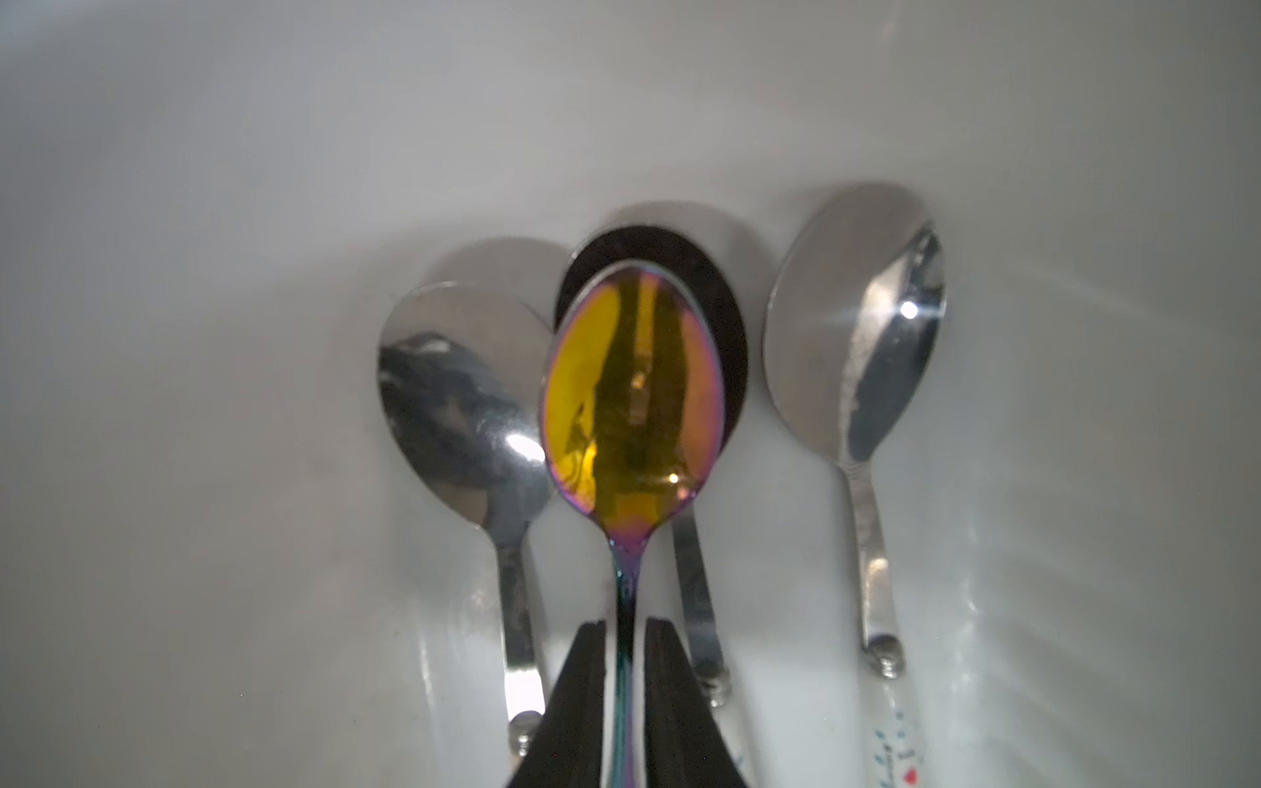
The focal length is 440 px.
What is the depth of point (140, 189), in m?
0.082
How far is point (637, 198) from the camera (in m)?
0.087
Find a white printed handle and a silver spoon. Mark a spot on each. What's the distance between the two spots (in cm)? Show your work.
White printed handle: at (890, 720), depth: about 10.3 cm
Silver spoon: at (856, 307), depth: about 8.2 cm
Gap across the image: about 8.8 cm
Depth gap = 10.3 - 8.2 = 2.1 cm
Total distance = sqrt(gap across the image^2 + depth gap^2) = sqrt(8.8^2 + 2.1^2) = 9.0 cm
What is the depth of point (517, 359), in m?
0.086
